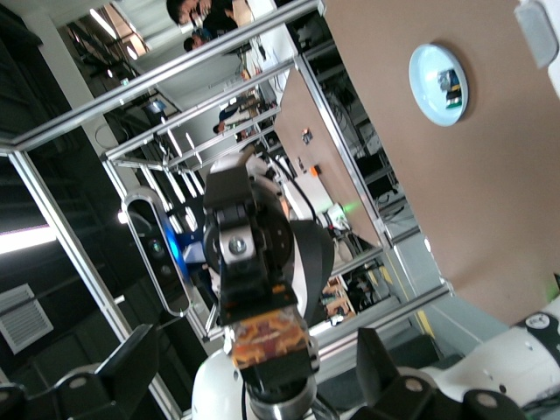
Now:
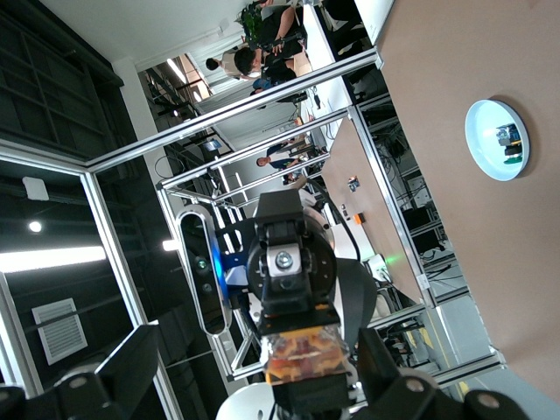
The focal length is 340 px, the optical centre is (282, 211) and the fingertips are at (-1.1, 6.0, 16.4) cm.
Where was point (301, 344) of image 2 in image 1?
[262, 328]
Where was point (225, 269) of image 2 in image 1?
[181, 248]
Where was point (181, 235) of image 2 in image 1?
[129, 222]
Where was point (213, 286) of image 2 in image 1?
[172, 267]
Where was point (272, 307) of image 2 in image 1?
[229, 297]
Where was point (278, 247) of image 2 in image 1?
[230, 231]
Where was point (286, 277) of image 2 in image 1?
[241, 262]
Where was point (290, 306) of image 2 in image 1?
[247, 294]
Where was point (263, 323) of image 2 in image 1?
[223, 312]
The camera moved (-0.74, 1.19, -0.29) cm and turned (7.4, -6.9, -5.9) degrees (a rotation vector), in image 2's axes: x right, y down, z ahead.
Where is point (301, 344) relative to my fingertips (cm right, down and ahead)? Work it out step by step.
In image 1: (262, 328)
Lens distortion: small
With the camera's turn undone = (262, 328) rotated by (-7.4, 6.9, 5.9) degrees = (288, 379)
Disparity in y = 379 − 344 = 35 px
Pixels from centre = 379 − 211 = 168 px
Depth = (focal length × move down − pixels from centre × move ahead) / disparity = (340 × 1.19 − 168 × (-0.29)) / 35 = (404.6 − (-48.72)) / 35 = 453.32 / 35 = 13.0 cm
Right of the camera = (x − centre x) × depth / focal length = (301 − 282) × 13.0 / 340 = 0.7 cm
Down from the camera = (y − centre y) × depth / focal length = (344 − 211) × 13.0 / 340 = 5.1 cm
Offset = (right, down, depth) − fingertips = (0.7, 5.1, 13.0) − (-1.1, 6.0, 16.4) = (1.8, -0.9, -3.4) cm
Would the fingertips close on that exact spot? maybe
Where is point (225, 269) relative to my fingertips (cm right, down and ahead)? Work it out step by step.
In image 1: (181, 248)
Lens distortion: small
With the camera's turn undone = (181, 248) rotated by (-7.4, 6.9, 5.9) degrees = (217, 283)
Disparity in y = 283 − 269 = 14 px
Pixels from centre = 283 − 211 = 72 px
Depth = (focal length × move down − pixels from centre × move ahead) / disparity = (340 × 1.19 − 72 × (-0.29)) / 14 = (404.6 − (-20.88)) / 14 = 425.48 / 14 = 30.4 cm
Right of the camera = (x − centre x) × depth / focal length = (225 − 282) × 30.4 / 340 = -5.1 cm
Down from the camera = (y − centre y) × depth / focal length = (269 − 211) × 30.4 / 340 = 5.2 cm
Offset = (right, down, depth) − fingertips = (-5.1, 5.2, 30.4) − (-1.1, 6.0, 16.4) = (-4.0, -0.8, 14.0) cm
Would the fingertips close on that exact spot? no
